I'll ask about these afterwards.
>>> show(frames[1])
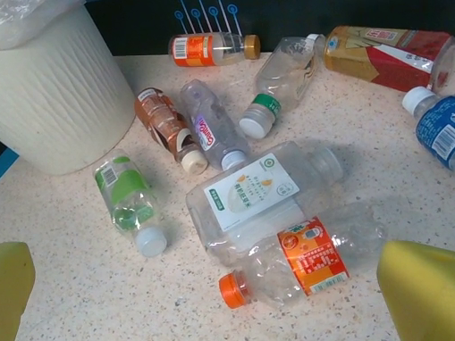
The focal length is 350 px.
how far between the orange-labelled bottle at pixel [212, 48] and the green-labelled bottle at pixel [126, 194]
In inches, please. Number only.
11.8
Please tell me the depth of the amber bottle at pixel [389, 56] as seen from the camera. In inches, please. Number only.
16.1
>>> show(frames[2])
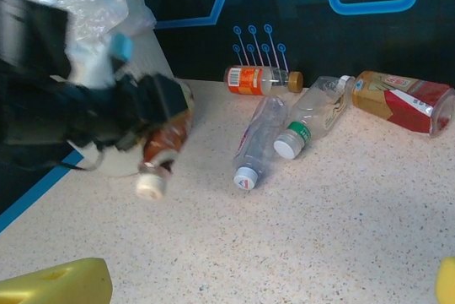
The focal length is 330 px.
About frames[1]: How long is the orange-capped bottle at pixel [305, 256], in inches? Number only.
6.1
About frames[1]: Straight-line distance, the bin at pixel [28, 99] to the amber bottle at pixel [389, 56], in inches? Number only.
18.0
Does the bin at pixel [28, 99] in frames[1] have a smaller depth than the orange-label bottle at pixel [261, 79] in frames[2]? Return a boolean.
true
